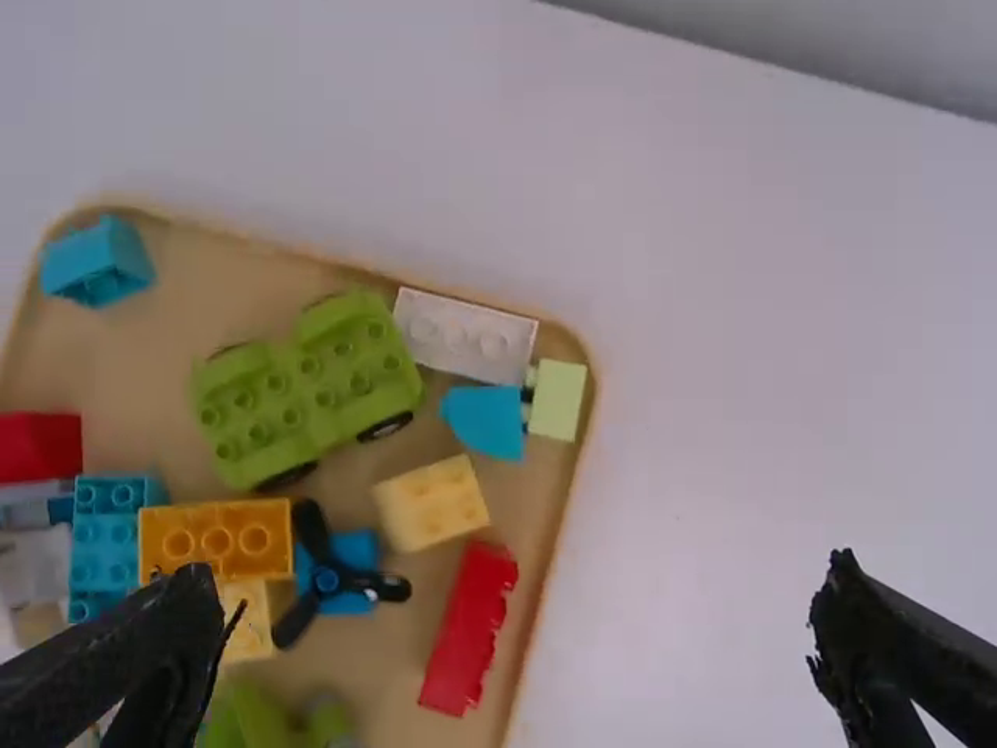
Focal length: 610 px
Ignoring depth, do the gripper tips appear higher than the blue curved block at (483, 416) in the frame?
No.
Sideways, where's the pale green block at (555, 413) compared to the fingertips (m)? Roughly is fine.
0.02 m right.
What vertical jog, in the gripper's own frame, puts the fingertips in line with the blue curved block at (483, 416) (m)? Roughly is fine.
0.05 m down.
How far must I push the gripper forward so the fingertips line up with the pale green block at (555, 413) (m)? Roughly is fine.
0.15 m.
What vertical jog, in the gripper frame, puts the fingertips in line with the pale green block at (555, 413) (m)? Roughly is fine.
0.05 m down.
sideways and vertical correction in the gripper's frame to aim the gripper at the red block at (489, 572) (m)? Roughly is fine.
0.01 m left / 0.11 m down.
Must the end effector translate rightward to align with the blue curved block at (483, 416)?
No.
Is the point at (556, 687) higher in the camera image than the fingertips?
No.
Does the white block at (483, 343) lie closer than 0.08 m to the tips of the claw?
No.
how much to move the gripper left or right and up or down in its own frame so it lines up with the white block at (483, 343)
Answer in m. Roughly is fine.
0.01 m left / 0.03 m down.
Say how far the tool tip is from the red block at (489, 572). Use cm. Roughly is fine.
16 cm.
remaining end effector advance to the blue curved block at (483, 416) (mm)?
149 mm.
